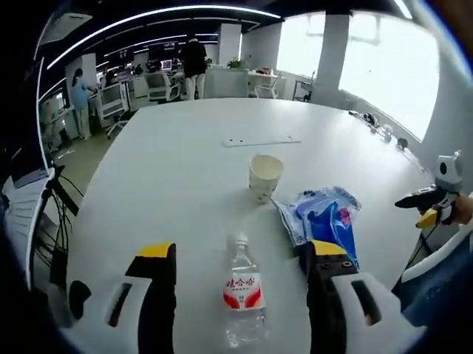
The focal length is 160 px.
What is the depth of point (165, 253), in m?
0.09
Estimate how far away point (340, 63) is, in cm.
178.2
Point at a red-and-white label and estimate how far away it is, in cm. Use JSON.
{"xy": [242, 291], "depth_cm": 14.8}
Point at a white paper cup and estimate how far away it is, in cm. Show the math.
Pixel: (264, 166)
Opposite edges: (255, 197), (270, 156)
Size in the image = sqrt((270 - 255)^2 + (197 - 156)^2) = 44 px
Real size: about 8.7 cm
Depth = focal length * real size / size in the image = 160 * 8.7 / 44 = 31.6 cm
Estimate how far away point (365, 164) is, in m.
0.50
